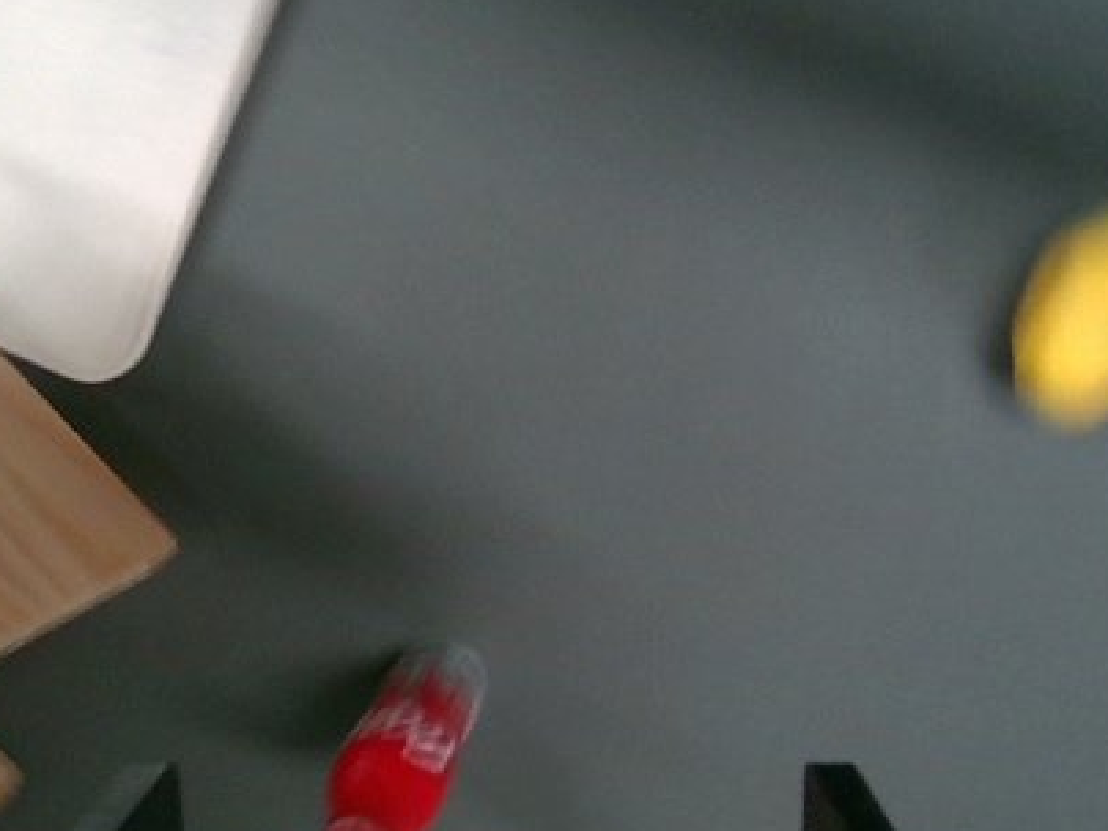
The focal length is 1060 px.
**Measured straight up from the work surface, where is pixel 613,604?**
0 mm

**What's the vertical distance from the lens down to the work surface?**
542 mm

